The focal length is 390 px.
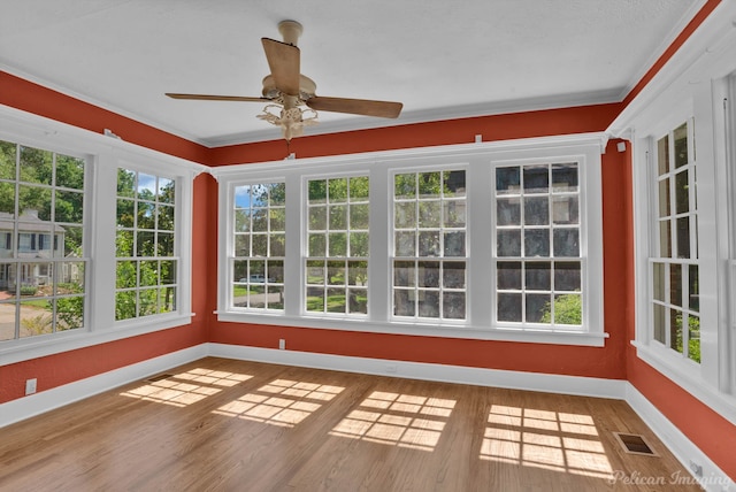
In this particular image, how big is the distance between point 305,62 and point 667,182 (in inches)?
117

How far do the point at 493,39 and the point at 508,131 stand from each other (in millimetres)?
1416

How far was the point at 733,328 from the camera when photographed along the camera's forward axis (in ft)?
6.89

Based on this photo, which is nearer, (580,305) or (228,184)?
(580,305)

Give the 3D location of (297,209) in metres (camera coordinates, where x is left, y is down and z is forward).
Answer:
(0.91, -0.46, 4.96)

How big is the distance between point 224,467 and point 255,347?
2.58 meters

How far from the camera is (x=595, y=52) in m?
2.96

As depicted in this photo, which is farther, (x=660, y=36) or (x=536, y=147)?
(x=536, y=147)

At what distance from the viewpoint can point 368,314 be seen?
15.1 ft

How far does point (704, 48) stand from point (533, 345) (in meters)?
2.79

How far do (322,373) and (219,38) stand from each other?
11.6 feet

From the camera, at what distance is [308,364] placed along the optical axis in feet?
15.7

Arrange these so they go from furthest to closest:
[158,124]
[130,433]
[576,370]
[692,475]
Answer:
[158,124] > [576,370] > [130,433] > [692,475]

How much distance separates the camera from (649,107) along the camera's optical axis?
2.89 meters

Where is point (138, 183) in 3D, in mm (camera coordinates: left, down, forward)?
(2665, -728, 4488)

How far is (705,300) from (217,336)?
5.16 metres

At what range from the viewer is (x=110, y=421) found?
10.6ft

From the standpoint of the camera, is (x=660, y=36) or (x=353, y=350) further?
(x=353, y=350)

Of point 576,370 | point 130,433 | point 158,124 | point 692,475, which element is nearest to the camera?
point 692,475

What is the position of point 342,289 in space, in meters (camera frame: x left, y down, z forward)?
(0.32, 0.53, 4.79)

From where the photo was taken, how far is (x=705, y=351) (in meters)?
2.30

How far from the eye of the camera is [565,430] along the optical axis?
10.1 ft

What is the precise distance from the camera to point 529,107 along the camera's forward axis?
3961mm
